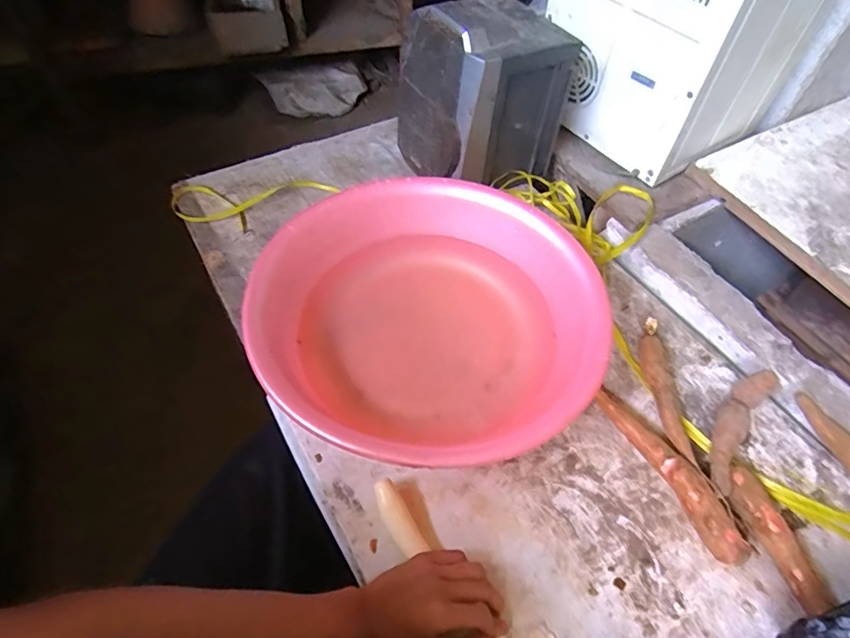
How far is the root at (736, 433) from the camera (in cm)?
61.1
